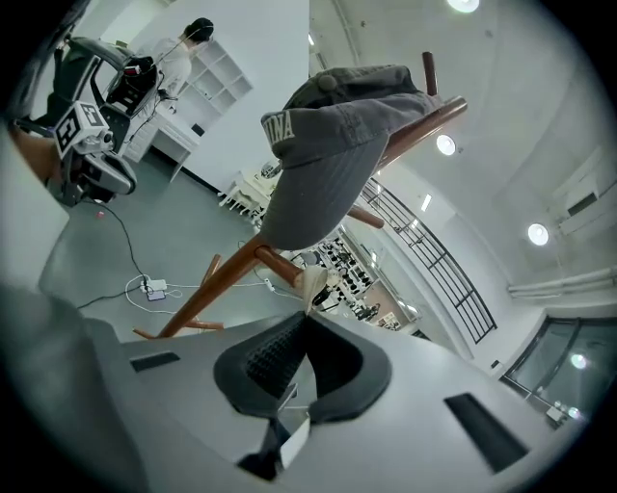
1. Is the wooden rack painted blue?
No, it's brown.
2. Which one's nearer, pixel (364, 149) or pixel (209, 174)?
Pixel (364, 149)
3. Distance from camera: which is greater, pixel (353, 270) or pixel (310, 141)?
Pixel (353, 270)
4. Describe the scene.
A wide-angle view past a black gripper shows a grey cap hanging on a brown wooden rack. Behind it is a white-walled room with shelves, a railing and tables crowded with items. A person in a light top is at the upper left, near some dark equipment.
5. camera to the grey cap at (328, 144) distance pls
In m, please.
Around 0.096 meters
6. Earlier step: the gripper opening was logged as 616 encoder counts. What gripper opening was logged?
The gripper opening was logged as 616 encoder counts.
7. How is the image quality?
The fisheye image is evenly lit but a little soft, with dark corners and bright ceiling lights.
8. Work out how far pixel (210, 195) is from the camera's viewpoint. In m, please.
Around 2.436 meters
